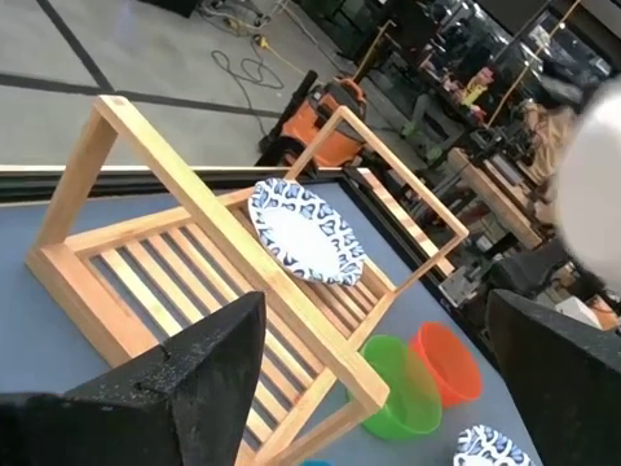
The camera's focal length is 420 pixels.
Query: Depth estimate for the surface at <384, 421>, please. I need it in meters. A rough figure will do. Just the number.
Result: 0.4
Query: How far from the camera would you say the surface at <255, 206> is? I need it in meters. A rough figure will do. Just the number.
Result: 0.5
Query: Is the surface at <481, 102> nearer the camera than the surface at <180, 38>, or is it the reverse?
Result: surface at <180, 38>
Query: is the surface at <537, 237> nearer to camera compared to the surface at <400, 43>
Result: yes
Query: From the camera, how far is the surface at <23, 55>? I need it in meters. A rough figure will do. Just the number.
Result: 2.1
